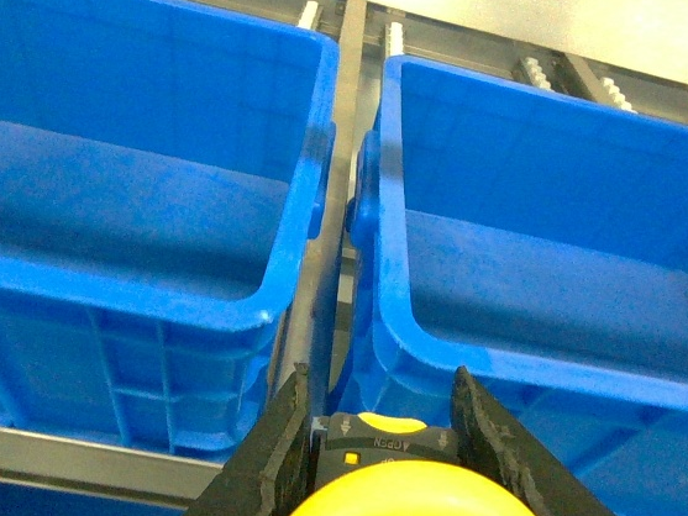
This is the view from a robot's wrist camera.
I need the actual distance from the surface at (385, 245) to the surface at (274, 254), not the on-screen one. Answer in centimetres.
5.8

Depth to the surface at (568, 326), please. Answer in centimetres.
48.7

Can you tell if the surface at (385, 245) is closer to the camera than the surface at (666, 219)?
yes

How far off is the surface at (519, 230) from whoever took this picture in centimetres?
55.5

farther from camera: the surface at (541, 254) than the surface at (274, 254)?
yes

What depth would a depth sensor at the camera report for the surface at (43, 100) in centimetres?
48.0

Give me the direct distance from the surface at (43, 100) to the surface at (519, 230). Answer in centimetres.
50.0

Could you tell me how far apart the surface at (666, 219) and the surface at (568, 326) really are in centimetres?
16.9

